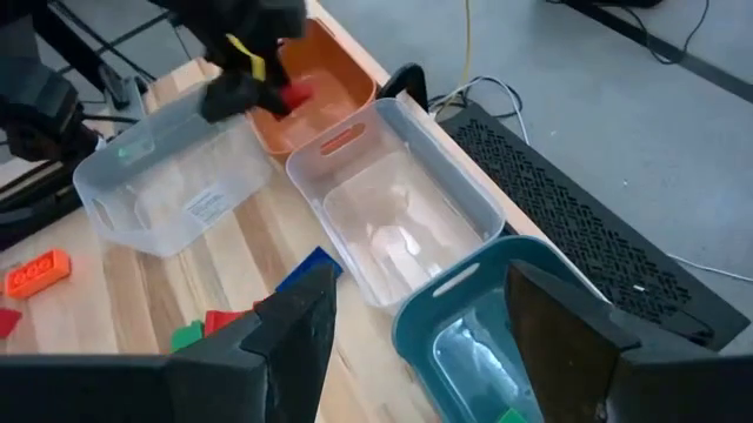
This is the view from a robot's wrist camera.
[request] Which gripper-frame move puts the fingers right at the teal bin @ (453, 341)?
1: 56 millimeters to the right, then 179 millimeters up, then 193 millimeters forward
2: 56 millimeters to the right, then 179 millimeters down, then 193 millimeters forward
3: 56 millimeters to the left, then 179 millimeters up, then 193 millimeters forward
4: 56 millimeters to the left, then 179 millimeters down, then 193 millimeters forward
[reply] 2
[request] The green block @ (186, 334): offset from the fingertips, in the hand frame?
1: 206 millimeters to the left, then 191 millimeters up, then 217 millimeters forward
2: 206 millimeters to the right, then 191 millimeters down, then 217 millimeters forward
3: 206 millimeters to the left, then 191 millimeters down, then 217 millimeters forward
4: 206 millimeters to the right, then 191 millimeters up, then 217 millimeters forward
[reply] 3
